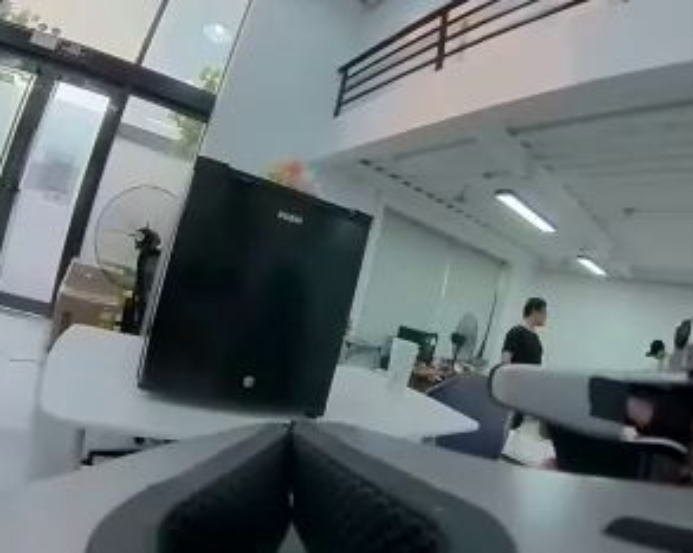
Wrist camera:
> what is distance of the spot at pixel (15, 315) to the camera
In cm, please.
259.4 cm.
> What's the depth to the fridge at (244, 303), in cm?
70.9 cm.
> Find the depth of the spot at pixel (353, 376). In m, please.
1.380 m.
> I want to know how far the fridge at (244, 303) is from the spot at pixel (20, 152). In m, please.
3.654 m.
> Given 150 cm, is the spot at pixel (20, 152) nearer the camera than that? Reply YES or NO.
NO.
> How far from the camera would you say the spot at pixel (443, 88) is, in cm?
268.1 cm.
